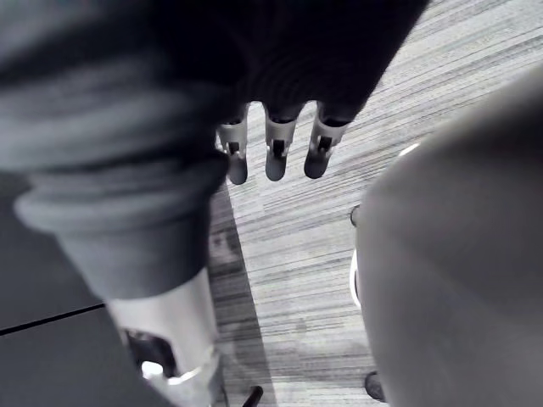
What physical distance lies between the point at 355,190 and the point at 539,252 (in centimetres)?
43.5

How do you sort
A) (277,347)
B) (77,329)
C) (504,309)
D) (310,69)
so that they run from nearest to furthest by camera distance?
(310,69)
(504,309)
(77,329)
(277,347)

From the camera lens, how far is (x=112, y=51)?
0.043 metres

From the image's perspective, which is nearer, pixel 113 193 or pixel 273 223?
pixel 113 193

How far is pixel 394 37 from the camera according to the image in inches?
2.47

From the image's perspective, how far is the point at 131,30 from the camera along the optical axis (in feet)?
0.139

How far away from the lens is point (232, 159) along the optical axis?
0.159 metres

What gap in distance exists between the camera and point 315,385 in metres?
0.587

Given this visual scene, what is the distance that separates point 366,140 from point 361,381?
51.6 centimetres

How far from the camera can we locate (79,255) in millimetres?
64

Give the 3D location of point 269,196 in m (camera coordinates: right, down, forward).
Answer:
(0.012, -0.042, 0.623)

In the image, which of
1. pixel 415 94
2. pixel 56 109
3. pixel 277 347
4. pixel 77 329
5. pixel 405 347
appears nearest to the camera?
pixel 56 109

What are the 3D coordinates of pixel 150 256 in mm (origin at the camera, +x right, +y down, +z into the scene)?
(-29, 11, 65)

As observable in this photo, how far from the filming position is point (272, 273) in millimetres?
622

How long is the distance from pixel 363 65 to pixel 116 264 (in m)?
0.083

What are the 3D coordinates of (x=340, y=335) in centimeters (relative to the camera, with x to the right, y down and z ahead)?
(16.8, 26.8, 56.2)

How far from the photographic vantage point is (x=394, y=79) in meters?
0.517

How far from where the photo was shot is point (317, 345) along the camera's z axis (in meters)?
0.583

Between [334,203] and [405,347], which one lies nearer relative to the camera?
[405,347]

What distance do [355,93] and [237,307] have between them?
0.655 m

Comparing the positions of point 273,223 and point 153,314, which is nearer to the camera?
point 153,314

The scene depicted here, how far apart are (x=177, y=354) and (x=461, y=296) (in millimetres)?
136

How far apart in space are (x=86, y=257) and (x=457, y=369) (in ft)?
0.507
